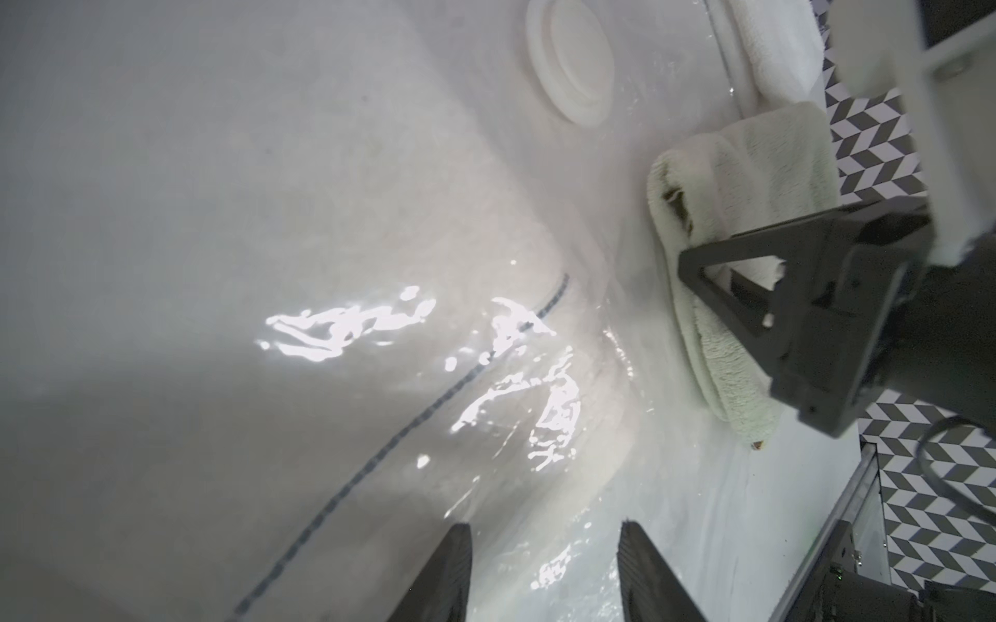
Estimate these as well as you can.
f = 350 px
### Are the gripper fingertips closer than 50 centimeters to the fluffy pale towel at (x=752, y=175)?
Yes.

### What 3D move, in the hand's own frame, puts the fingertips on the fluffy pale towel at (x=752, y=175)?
Right by 14.7 centimeters / up by 6.6 centimeters / forward by 16.5 centimeters.

